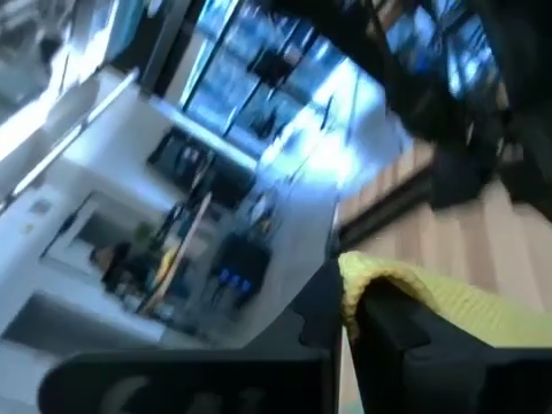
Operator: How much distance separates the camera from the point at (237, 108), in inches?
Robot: 158.8 in.
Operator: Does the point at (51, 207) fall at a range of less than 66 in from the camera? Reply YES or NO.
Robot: NO.
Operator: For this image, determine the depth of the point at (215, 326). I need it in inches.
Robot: 140.3 in.
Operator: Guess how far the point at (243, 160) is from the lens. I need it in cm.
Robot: 417.7 cm.
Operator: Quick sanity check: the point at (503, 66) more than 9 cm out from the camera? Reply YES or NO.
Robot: YES.
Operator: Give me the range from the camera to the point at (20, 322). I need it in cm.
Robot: 338.5 cm.
